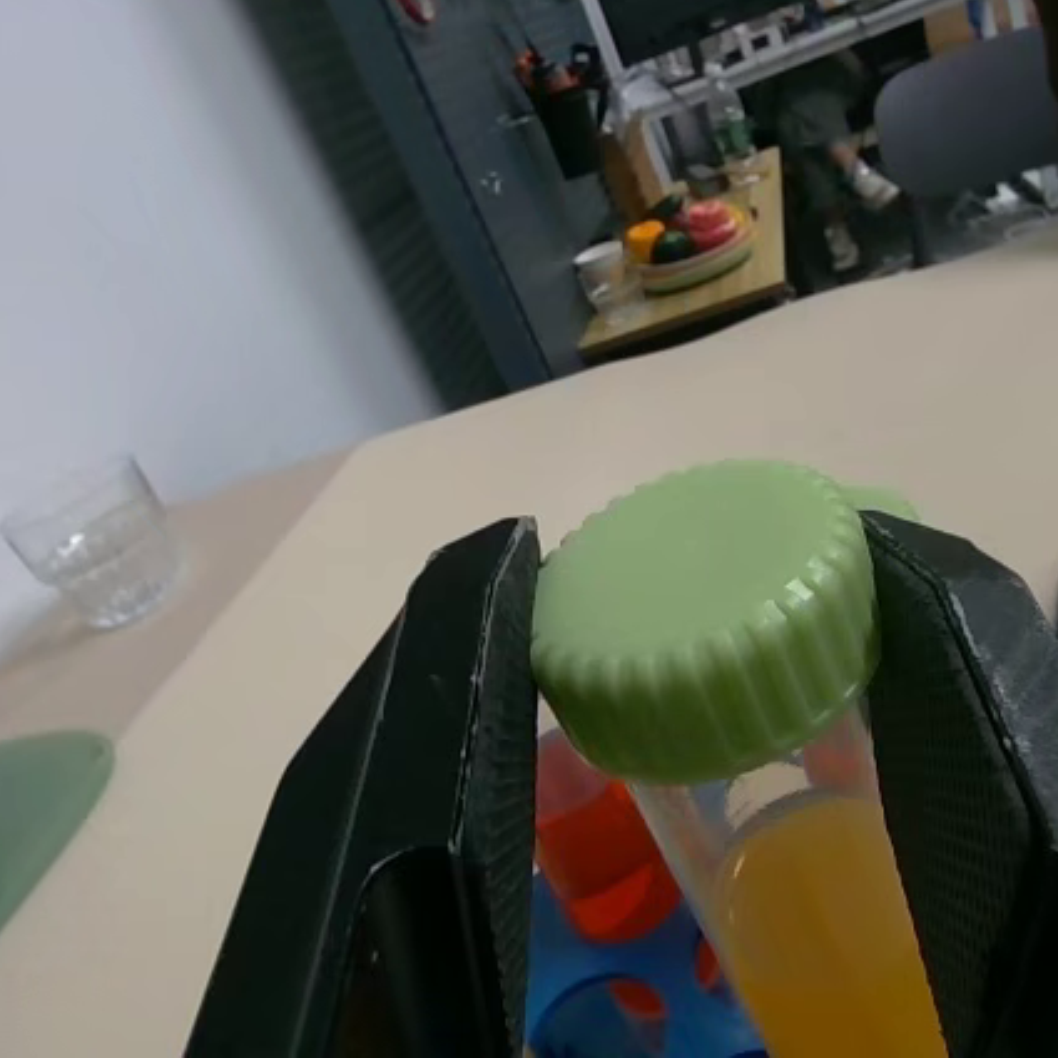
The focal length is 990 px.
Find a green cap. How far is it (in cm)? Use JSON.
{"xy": [708, 608], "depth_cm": 7.8}
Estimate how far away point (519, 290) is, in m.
1.121
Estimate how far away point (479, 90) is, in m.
1.159
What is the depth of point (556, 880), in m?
0.194
